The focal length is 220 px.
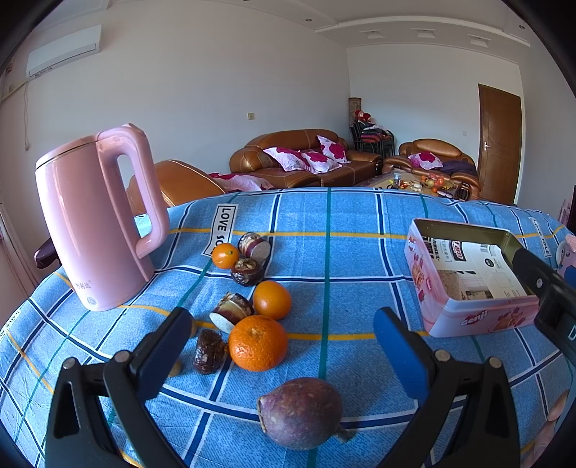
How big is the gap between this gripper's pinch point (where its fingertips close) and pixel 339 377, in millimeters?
80

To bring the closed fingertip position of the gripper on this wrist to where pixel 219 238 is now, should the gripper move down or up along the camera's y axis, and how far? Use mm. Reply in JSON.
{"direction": "up", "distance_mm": 46}

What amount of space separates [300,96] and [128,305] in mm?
3445

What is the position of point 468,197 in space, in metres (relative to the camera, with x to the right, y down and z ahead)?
(2.509, -0.660, 2.117)

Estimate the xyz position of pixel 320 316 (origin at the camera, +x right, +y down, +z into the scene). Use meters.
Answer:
(0.037, 0.068, 0.202)

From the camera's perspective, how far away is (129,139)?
17.8 centimetres

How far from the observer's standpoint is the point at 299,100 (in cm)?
276.0

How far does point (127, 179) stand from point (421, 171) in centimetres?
352.5

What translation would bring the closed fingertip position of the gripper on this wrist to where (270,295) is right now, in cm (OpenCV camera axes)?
(-1.0, 1.1, 6.8)

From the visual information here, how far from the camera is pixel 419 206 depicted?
0.291 m

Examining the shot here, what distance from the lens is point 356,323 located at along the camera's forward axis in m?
0.188

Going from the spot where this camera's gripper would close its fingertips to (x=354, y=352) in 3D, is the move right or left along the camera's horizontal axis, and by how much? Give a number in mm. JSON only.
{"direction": "right", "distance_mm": 61}

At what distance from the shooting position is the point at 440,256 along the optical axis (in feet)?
0.804

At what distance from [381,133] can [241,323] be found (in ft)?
13.201

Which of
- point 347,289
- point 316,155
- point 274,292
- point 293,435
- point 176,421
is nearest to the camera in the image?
point 293,435

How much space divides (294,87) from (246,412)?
3.484 m

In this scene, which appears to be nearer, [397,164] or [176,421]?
[176,421]

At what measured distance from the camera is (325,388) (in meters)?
0.105

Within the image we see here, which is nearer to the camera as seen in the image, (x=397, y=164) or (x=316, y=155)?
(x=316, y=155)

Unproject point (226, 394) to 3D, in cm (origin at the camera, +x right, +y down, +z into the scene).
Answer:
(-4.2, 11.4, 13.7)

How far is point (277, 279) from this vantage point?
0.256 m

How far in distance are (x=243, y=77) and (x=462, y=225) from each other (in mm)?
2795

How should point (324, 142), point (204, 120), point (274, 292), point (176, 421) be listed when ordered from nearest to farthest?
point (176, 421)
point (274, 292)
point (204, 120)
point (324, 142)

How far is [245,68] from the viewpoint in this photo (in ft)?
6.602

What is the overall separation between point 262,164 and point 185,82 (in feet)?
4.155

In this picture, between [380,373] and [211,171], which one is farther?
[211,171]

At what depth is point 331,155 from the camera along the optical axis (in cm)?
270.2
